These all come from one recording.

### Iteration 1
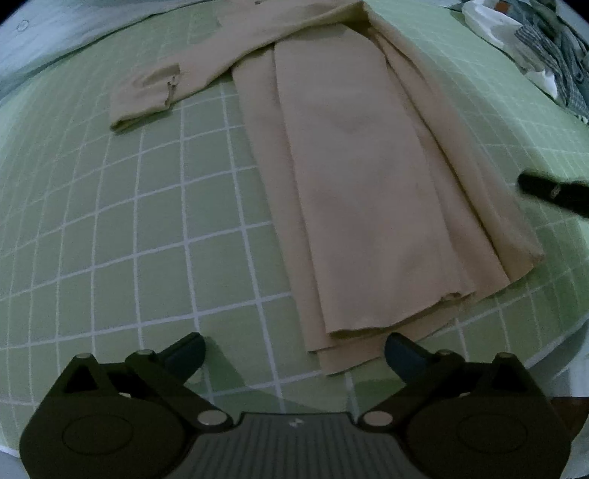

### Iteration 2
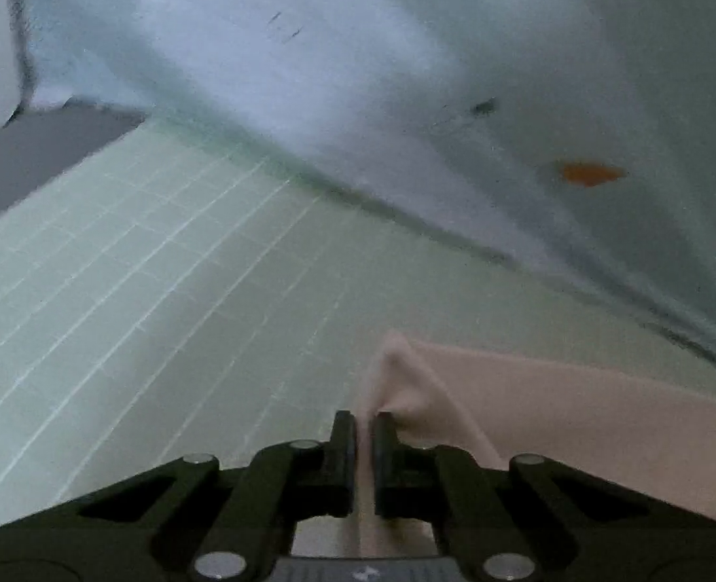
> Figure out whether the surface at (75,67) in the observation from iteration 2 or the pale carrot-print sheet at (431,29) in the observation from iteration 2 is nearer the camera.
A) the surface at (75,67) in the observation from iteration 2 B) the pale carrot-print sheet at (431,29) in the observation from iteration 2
B) the pale carrot-print sheet at (431,29) in the observation from iteration 2
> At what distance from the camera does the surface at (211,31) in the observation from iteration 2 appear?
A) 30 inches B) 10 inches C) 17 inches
C) 17 inches
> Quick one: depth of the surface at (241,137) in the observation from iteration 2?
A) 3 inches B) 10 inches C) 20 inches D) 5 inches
C) 20 inches
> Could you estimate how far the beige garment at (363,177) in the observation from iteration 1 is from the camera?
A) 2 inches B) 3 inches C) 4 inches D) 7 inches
D) 7 inches
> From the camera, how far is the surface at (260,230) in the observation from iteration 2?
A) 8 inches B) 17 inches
B) 17 inches
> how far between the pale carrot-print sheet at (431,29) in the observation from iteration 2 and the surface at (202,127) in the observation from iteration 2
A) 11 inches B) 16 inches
A) 11 inches
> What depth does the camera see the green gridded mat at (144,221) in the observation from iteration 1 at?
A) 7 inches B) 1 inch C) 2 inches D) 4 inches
A) 7 inches
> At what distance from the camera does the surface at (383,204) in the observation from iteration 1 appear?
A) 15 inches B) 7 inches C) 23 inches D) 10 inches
B) 7 inches
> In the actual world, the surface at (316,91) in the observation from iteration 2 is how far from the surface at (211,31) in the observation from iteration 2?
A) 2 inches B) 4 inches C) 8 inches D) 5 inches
D) 5 inches
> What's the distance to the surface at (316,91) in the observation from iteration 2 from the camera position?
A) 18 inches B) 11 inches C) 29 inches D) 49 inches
A) 18 inches
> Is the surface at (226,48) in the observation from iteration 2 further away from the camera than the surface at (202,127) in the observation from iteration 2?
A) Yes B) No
B) No
